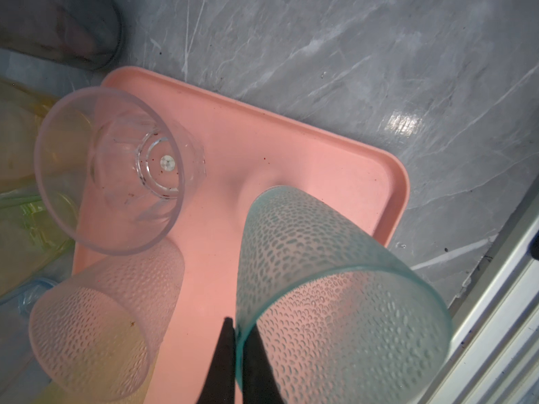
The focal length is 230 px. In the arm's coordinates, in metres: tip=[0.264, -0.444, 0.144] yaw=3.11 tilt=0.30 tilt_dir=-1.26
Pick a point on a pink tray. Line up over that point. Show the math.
Pink tray: pixel (264, 151)
Where the gripper would land: (254, 232)
Offset right in the picture ≈ 0.008 m
Offset up in the picture ≈ 0.070 m
Picture right, in the arm's axes = (cos(yaw), sin(yaw)) = (cos(3.11), sin(3.11)) = (-1.000, 0.032)
Picture up, in the arm's axes = (-sin(yaw), cos(yaw)) = (-0.032, -1.000)
Move = offset right × picture right + offset up × picture up = 0.008 × (-1.000, 0.032) + 0.070 × (-0.032, -1.000) = (-0.010, -0.070) m
Goal = tip + move = (0.264, -0.444) + (-0.010, -0.070) = (0.254, -0.514) m
Distance to move = √((-0.010)² + (-0.070)²) = 0.071 m
Lined up before moving (within 0.02 m)? 0.071 ≥ 0.02, so no
